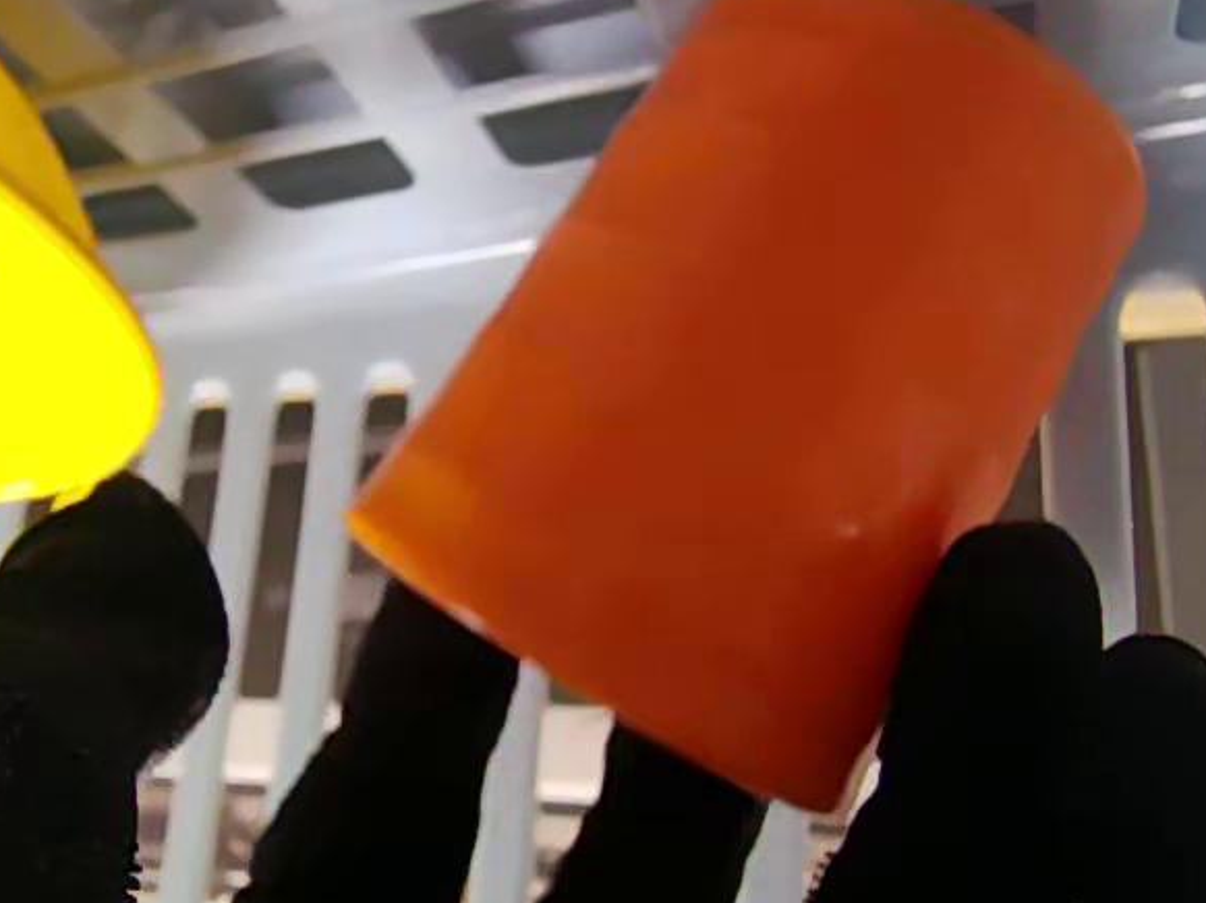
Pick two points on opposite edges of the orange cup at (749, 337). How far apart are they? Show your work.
Physical size ≈ 5.4 cm
Edges: (552, 230), (1011, 480)
Apparent size = √((1011 - 552)² + (480 - 230)²) = 523 px
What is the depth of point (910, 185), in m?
0.115
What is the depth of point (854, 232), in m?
0.112
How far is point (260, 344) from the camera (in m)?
0.223
